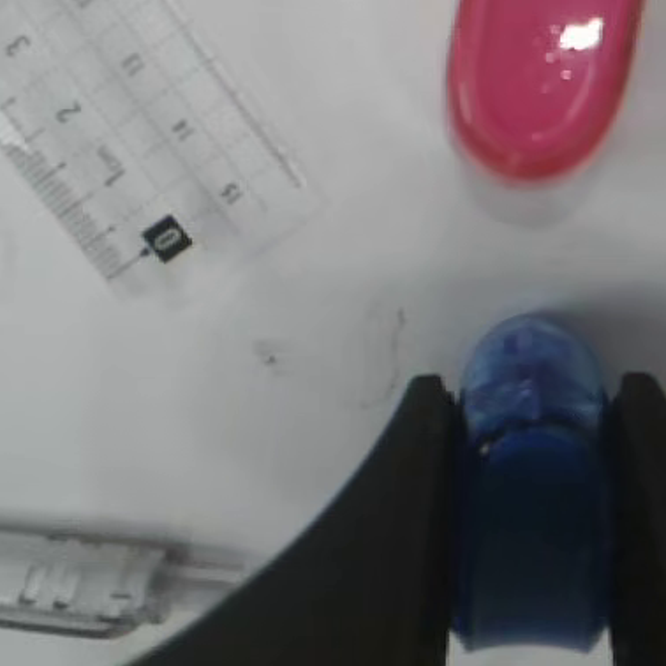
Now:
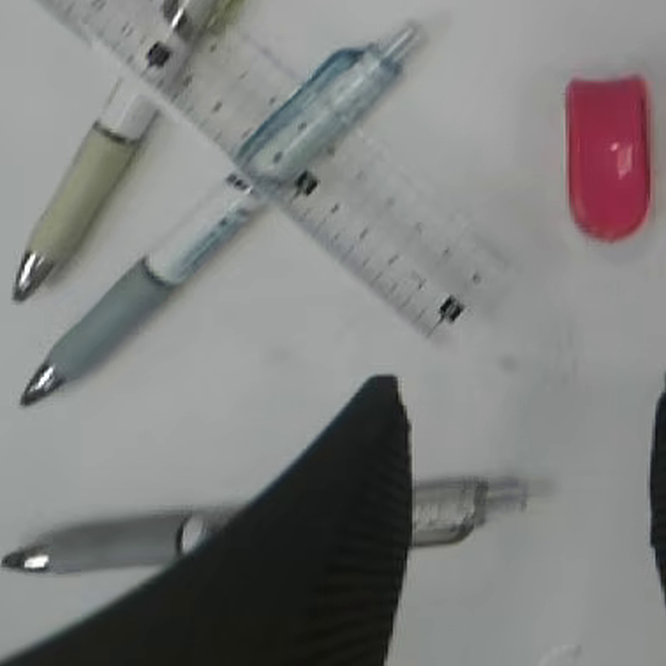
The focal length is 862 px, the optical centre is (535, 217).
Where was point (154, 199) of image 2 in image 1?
out of view
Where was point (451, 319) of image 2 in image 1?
[166, 257]
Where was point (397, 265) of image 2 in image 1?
[73, 125]
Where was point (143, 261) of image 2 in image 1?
out of view
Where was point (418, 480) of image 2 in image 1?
[57, 520]
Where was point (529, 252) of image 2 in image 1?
[353, 166]
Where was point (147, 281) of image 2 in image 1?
out of view
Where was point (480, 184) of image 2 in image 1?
[287, 13]
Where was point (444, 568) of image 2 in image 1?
out of view
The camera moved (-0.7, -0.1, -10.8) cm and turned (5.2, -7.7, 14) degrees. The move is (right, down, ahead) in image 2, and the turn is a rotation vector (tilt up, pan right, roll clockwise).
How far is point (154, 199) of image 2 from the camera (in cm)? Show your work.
Same point in image 1: out of view, so can't triangulate
Estimated depth ≈ 24.1 cm
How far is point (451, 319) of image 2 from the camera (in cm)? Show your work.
Same point in image 1: (166, 257)
Lens distortion: small
Without the rotation = (166, 257) rotated by (-5.2, 7.7, -14) degrees = (321, 403)
Disparity in x = 321 − 451 = -130 px
Pixels from centre = 321 − 535 = -214 px
Depth = (focal length × move right − pixels from centre × move ahead) / disparity = (862 × (-0.7) − (-214) × (-10.8)) / (-130) = (-603.4 − 2311.2) / (-130) = -2914.6 / (-130) = 22.4 cm
